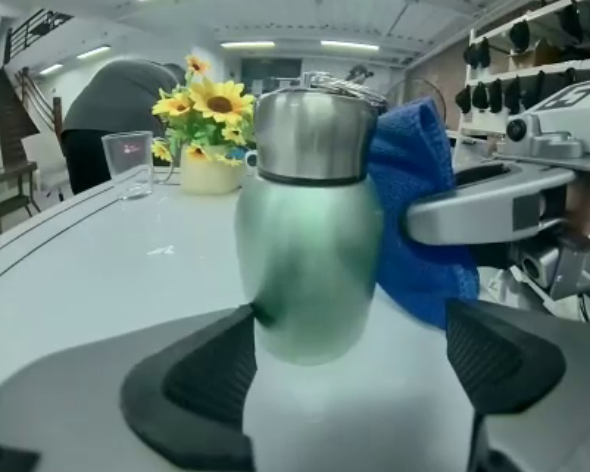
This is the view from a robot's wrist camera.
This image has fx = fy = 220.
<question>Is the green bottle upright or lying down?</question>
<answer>Upright</answer>
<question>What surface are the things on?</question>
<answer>They are on a smooth white table.</answer>
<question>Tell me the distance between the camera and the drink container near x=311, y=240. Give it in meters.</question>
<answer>Around 0.080 metres</answer>
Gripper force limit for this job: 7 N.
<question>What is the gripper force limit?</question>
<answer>The gripper force limit is 7 N.</answer>
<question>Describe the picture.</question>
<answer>A green bottle with a silver top stands on a white table between dark gripper fingers, with another gripper holding a blue cloth beside it and a clear glass, yellow flowers and a person bending over in the background.</answer>
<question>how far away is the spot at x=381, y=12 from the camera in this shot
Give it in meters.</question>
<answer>Around 2.253 metres</answer>
